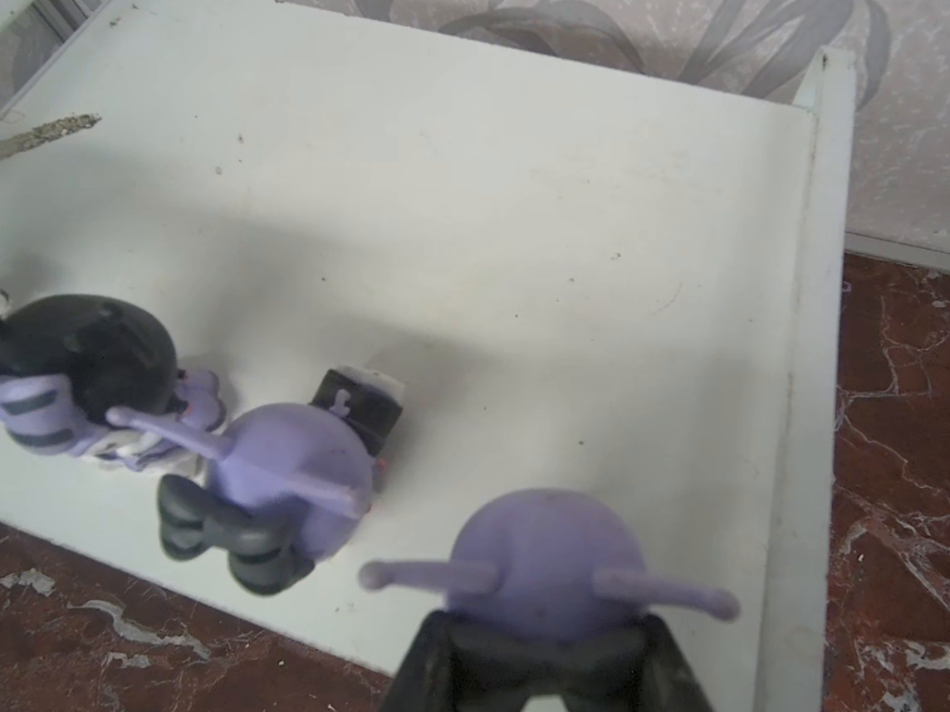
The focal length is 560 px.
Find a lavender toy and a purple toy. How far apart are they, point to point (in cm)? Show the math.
Lavender toy: at (277, 506), depth ≈ 11.0 cm
Purple toy: at (543, 572), depth ≈ 8.8 cm
Offset across the image ≈ 5.2 cm
Depth offset = 11.0 − 8.8 = 2.2 cm
Distance = √(offset across the image² + depth offset²) = √(5.2² + 2.2²) = 5.6 cm
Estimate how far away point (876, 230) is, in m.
0.60
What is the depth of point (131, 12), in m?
0.23
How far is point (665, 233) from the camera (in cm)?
18.2
